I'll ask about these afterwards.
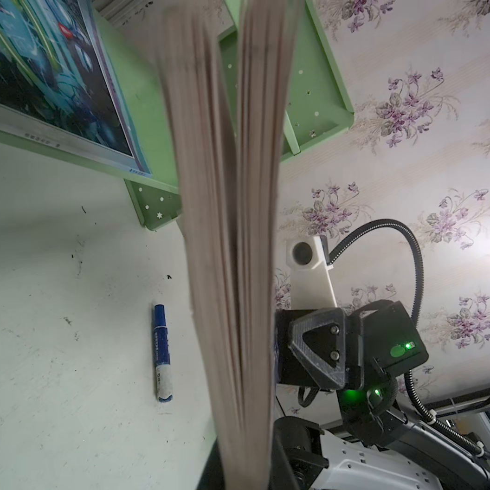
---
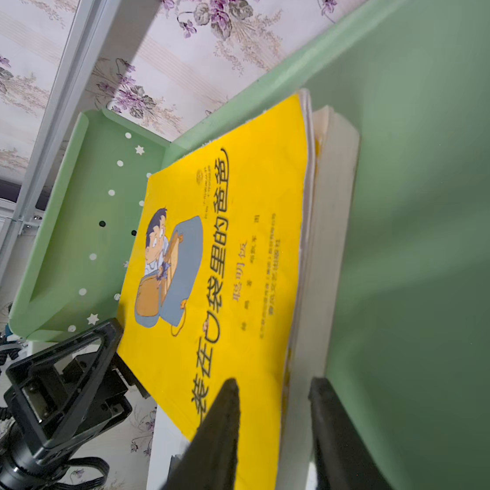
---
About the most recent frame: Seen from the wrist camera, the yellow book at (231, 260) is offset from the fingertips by 17 mm left.
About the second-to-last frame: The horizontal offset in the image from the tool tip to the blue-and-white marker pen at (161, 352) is 114 mm left.
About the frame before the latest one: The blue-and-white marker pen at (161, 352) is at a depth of 429 mm.
